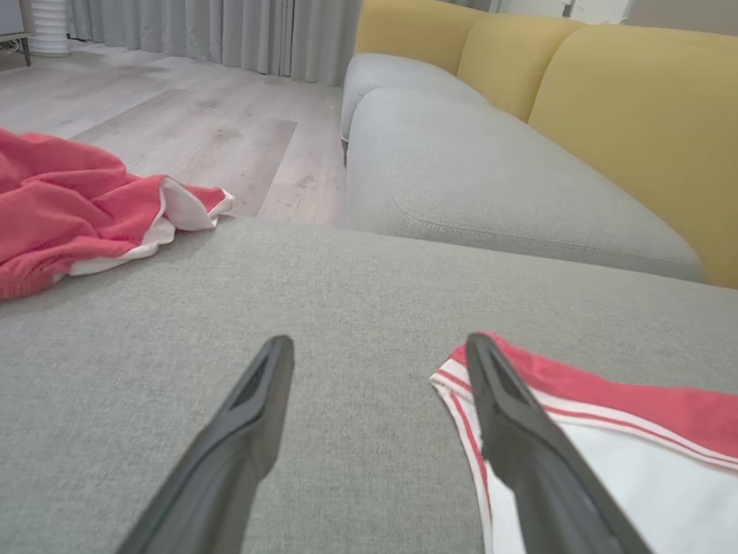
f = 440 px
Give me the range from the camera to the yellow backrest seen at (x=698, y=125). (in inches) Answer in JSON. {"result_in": 32.0}
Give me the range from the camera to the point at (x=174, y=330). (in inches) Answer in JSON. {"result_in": 10.4}
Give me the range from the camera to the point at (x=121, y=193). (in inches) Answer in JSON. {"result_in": 12.8}
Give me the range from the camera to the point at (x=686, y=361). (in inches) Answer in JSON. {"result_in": 12.6}
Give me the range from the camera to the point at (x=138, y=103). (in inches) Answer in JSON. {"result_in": 81.9}
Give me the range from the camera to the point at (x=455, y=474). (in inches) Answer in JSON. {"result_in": 8.2}
